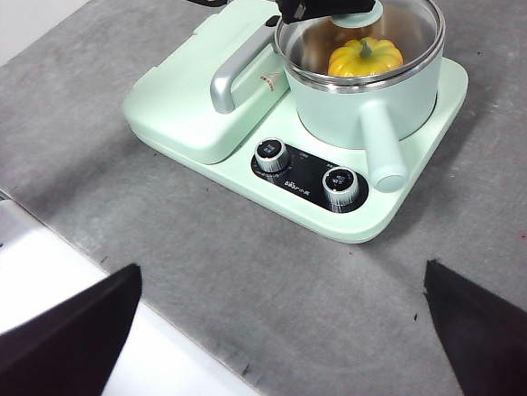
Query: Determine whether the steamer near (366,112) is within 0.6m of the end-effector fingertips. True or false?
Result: true
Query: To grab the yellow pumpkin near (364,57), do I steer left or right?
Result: right
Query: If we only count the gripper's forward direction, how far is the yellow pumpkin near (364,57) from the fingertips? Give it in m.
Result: 0.338m
